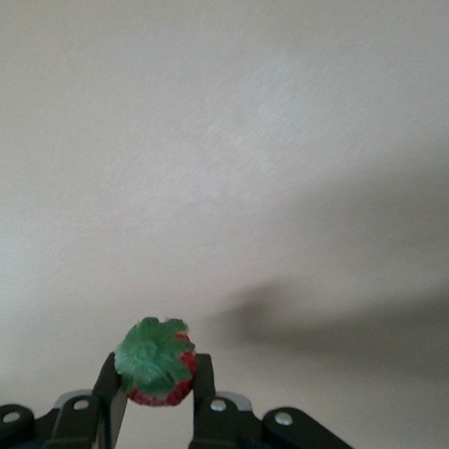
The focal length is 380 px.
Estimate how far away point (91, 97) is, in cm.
21.4
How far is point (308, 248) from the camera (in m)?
0.183
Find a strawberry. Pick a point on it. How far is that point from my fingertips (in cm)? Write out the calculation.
Where the fingertips would meet: pixel (161, 376), depth ≈ 16.4 cm
Strawberry: pixel (155, 358), depth ≈ 13.7 cm
Ahead = object depth - fingertip depth = 13.7 - 16.4 = -2.7 cm
Right of the fingertips ≈ -0.1 cm
Down from the fingertips ≈ -1.6 cm
Distance = √(ahead² + right² + down²) = √((-2.7)² + (-0.1)² + (-1.6)²) = 3.1 cm
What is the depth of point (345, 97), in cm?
16.6
